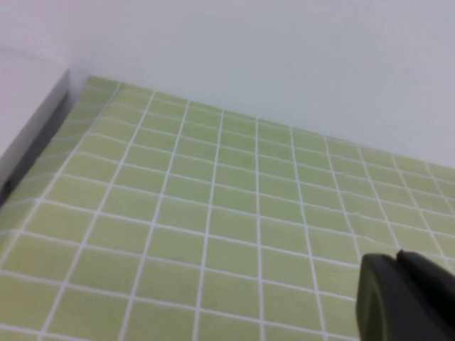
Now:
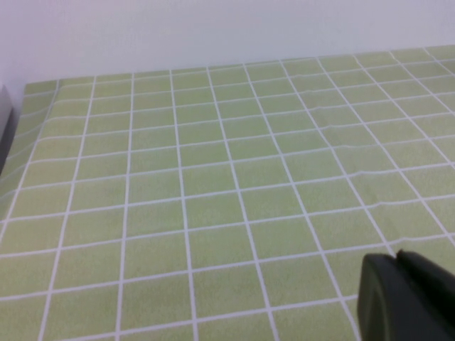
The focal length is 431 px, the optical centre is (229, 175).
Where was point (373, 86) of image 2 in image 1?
[404, 190]
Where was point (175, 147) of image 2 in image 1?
[210, 183]
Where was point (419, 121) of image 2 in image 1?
[438, 238]
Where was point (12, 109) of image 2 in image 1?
[67, 93]
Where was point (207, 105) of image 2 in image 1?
[249, 154]
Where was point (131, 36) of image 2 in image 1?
[200, 68]
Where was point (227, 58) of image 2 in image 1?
[277, 116]
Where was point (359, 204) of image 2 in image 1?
hidden
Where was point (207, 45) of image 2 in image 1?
[264, 99]
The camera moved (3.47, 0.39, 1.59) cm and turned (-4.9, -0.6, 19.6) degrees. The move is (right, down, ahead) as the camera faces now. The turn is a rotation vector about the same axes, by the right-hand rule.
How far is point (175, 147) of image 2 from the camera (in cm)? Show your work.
Match in image 1: (210, 183)
Lens distortion: small
With the camera's turn undone = (210, 183) rotated by (4.9, 0.6, -19.6) degrees = (212, 152)
Parallax in x = 212 - 175 = 37 px
Pixels from centre = 212 - 229 = -17 px
Depth = (focal length * move right - pixels from centre * move ahead) / parallax = (431 * 3.47 - (-17) * 1.59) / 37 = (1495.57 - (-27.03)) / 37 = 1522.6 / 37 = 41.2 cm
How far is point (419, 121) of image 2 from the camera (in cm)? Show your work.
Match in image 1: (438, 238)
Lens distortion: small
With the camera's turn undone = (438, 238) rotated by (4.9, 0.6, -19.6) degrees = (446, 127)
Parallax in x = 446 - 419 = 27 px
Pixels from centre = 446 - 229 = 217 px
Depth = (focal length * move right - pixels from centre * move ahead) / parallax = (431 * 3.47 - 217 * 1.59) / 27 = (1495.57 - 345.03) / 27 = 1150.54 / 27 = 42.6 cm
